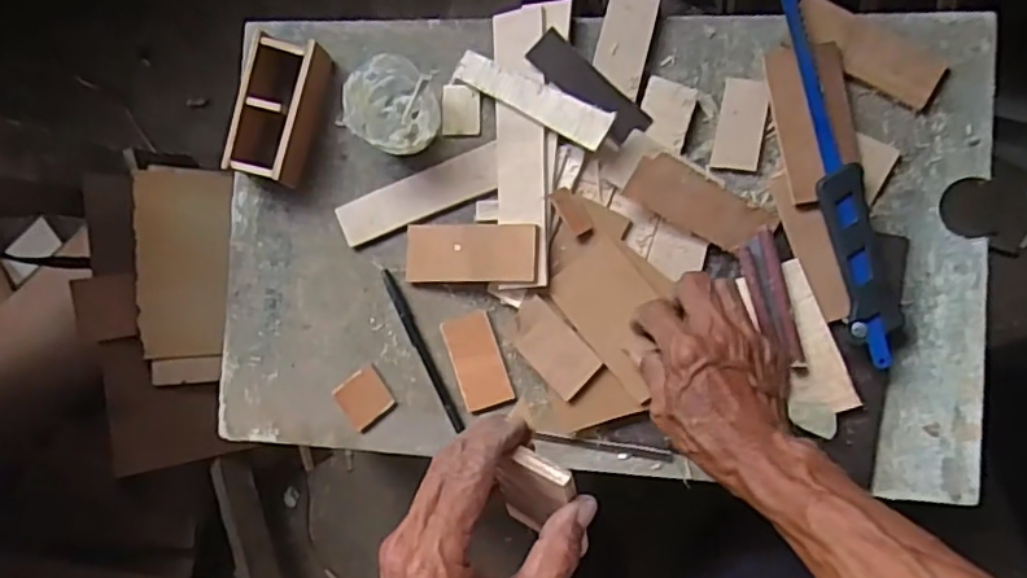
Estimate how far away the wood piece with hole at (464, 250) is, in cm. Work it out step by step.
Edge pixels: (406, 253), (537, 253)
Actual size ~ 10.0 cm
Size in pixels = 537 - 406 = 131 px
Focal length ~ 730 px
Depth = focal length * actual size / size in pixels = 730 * 10.0 / 131 = 55.7 cm
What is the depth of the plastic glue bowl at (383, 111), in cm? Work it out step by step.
Edge pixels: (389, 53), (390, 155)
Actual size ~ 7.7 cm
Size in pixels = sqrt((390 - 389)**2 + (155 - 53)**2) = 102 px
Depth = focal length * actual size / size in pixels = 730 * 7.7 / 102 = 55.1 cm
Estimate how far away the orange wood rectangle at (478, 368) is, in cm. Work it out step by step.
Edge pixels: (460, 315), (492, 407)
Actual size ~ 7.6 cm
Size in pixels = sqrt((492 - 460)**2 + (407 - 315)**2) = 97 px
Depth = focal length * actual size / size in pixels = 730 * 7.6 / 97 = 57.2 cm
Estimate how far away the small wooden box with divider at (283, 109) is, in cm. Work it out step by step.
Edge pixels: (311, 39), (273, 181)
Actual size ~ 11.6 cm
Size in pixels = sqrt((311 - 273)**2 + (181 - 39)**2) = 147 px
Depth = focal length * actual size / size in pixels = 730 * 11.6 / 147 = 57.6 cm
